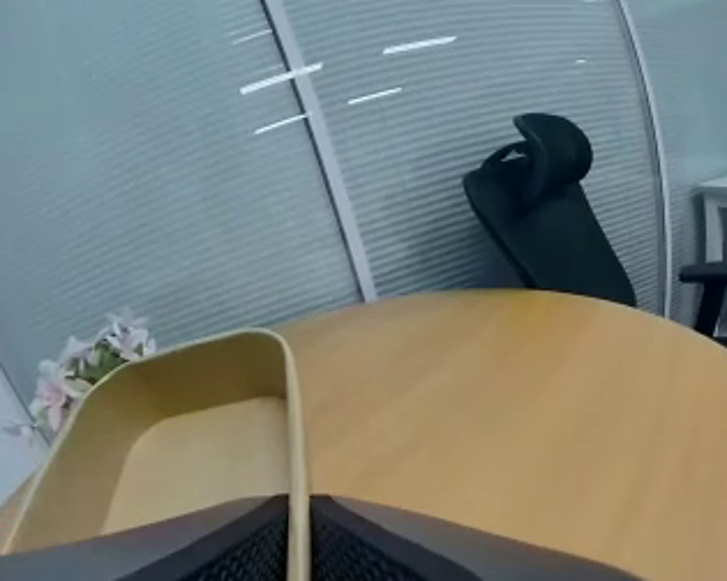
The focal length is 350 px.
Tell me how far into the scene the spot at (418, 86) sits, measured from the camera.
78.0 cm
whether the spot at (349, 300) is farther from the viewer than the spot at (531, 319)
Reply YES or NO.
YES
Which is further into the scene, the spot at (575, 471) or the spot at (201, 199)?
The spot at (201, 199)
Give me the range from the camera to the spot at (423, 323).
58.8 cm
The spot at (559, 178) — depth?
70.5 cm
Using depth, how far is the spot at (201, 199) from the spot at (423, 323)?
55.6 cm
